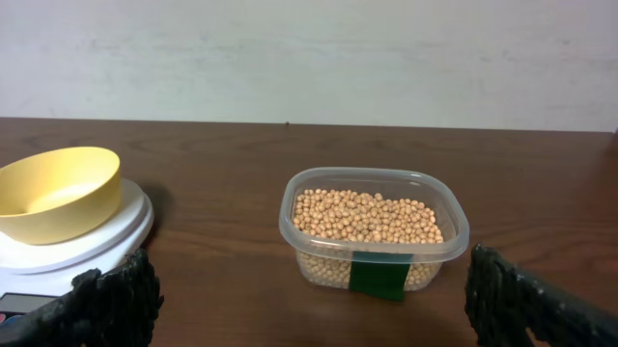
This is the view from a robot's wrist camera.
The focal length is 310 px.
Question: Scanning this image right to left, as in Arabic, would you reach the scale located at (40, 268) before or after the centre?
Answer: After.

Question: If someone accidentally deleted half the image and the bowl located at (61, 192) vanished, which half went, left or right?
Answer: Left.

